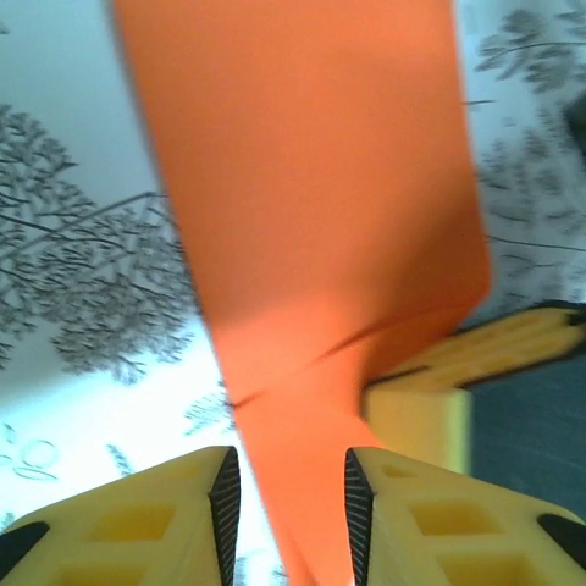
When the sheet located at (53, 365) and the orange paper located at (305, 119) are compared by distance to the fingertips, the closer is the sheet.
